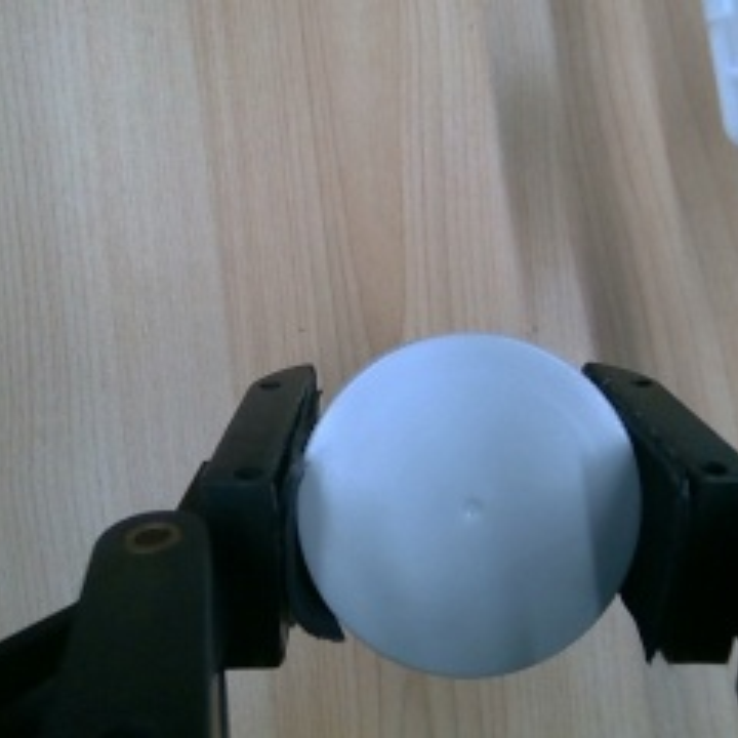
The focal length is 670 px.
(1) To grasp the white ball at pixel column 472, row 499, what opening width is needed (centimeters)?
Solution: 4
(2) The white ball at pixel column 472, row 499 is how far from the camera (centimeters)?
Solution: 8
